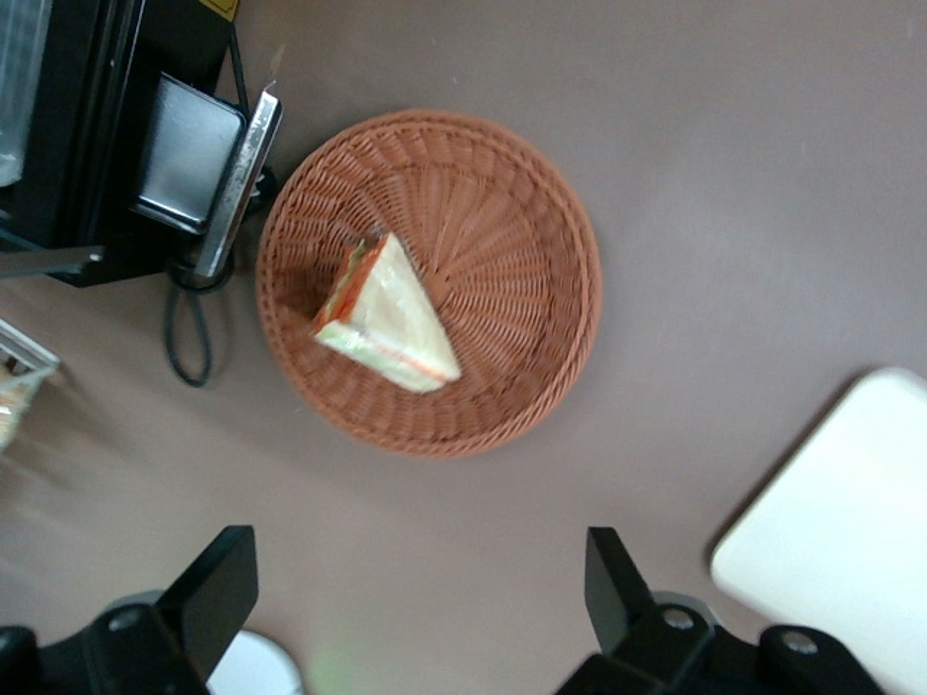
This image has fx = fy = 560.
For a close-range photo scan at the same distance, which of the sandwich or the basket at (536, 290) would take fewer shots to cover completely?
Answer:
the sandwich
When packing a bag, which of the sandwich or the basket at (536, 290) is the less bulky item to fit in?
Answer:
the sandwich
